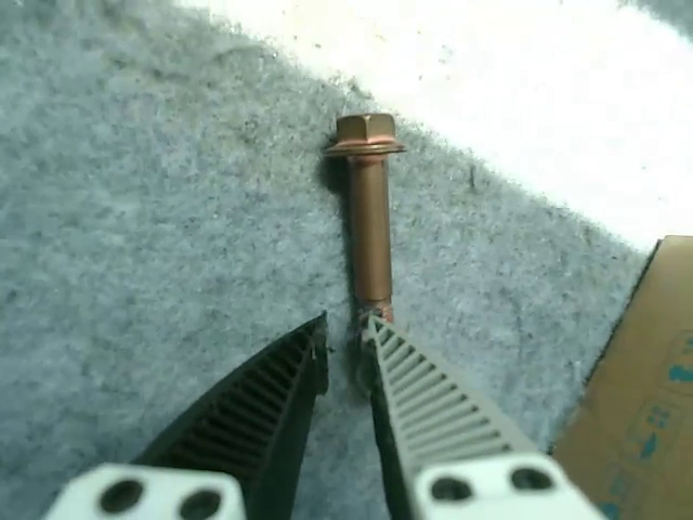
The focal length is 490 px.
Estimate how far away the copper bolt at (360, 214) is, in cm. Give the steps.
True size: about 4.4 cm
Endpoints: (355, 288), (367, 114)
Apparent size = sqrt((367 - 355)^2 + (288 - 114)^2) = 174 px
Distance from the camera = focal length * true size / apparent size = 490 * 4.4 / 174 = 12.4 cm
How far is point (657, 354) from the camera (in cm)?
14.7
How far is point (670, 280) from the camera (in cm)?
15.7
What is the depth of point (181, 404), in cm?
11.7
